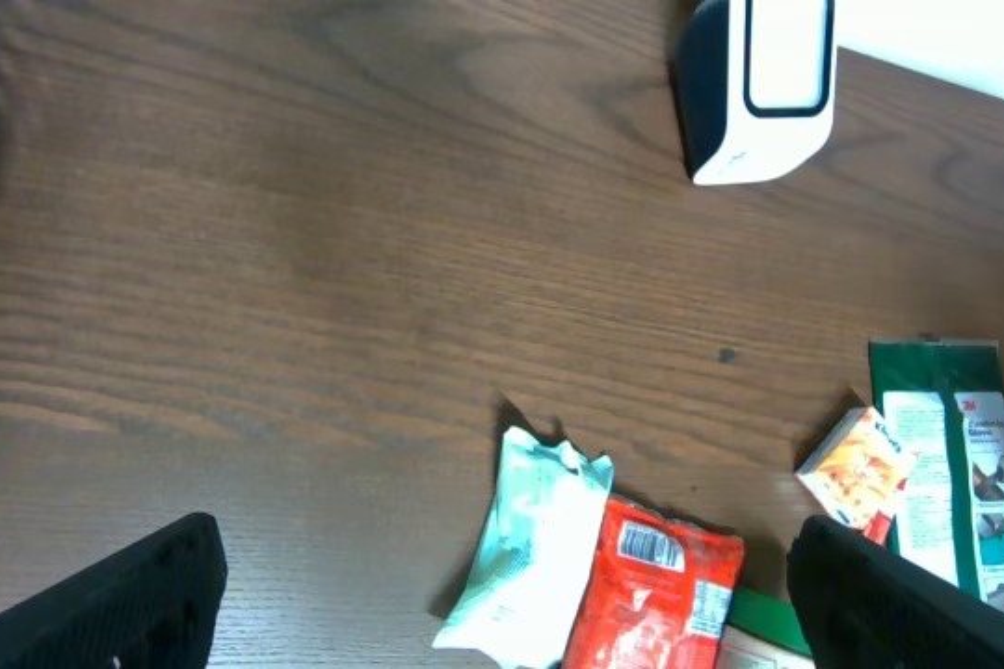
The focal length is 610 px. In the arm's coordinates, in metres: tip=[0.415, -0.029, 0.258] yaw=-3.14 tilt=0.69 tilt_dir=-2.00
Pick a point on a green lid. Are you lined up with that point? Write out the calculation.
Green lid: pixel (763, 616)
Going straight down, the gripper lands at: (345, 464)
Gap right in the picture: about 0.259 m
Gap up in the picture: about -0.094 m
Picture right, in the arm's axes = (cos(yaw), sin(yaw)) = (cos(-3.14), sin(-3.14)) = (-1.000, -0.002)
Picture up, in the arm's axes = (-sin(yaw), cos(yaw)) = (0.002, -1.000)
Move = gap right * picture right + gap up * picture up = 0.259 * (-1.000, -0.002) + (-0.094) * (0.002, -1.000) = (-0.259, 0.093) m
Target = tip + move = (0.415, -0.029) + (-0.259, 0.093) = (0.156, 0.064) m
Distance to move = sqrt((-0.259)^2 + 0.093^2) = 0.275 m
Lined up (within 0.02 m)? 0.275 >= 0.02, so no
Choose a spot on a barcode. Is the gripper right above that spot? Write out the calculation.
Barcode: pixel (651, 547)
Going straight down, the gripper lands at: (345, 464)
Gap right in the picture: about 0.181 m
Gap up in the picture: about -0.049 m
Picture right, in the arm's axes = (cos(yaw), sin(yaw)) = (cos(-3.14), sin(-3.14)) = (-1.000, -0.002)
Picture up, in the arm's axes = (-sin(yaw), cos(yaw)) = (0.002, -1.000)
Move = gap right * picture right + gap up * picture up = 0.181 * (-1.000, -0.002) + (-0.049) * (0.002, -1.000) = (-0.181, 0.049) m
Target = tip + move = (0.415, -0.029) + (-0.181, 0.049) = (0.234, 0.020) m
Distance to move = sqrt((-0.181)^2 + 0.049^2) = 0.188 m
Lined up (within 0.02 m)? 0.188 >= 0.02, so no
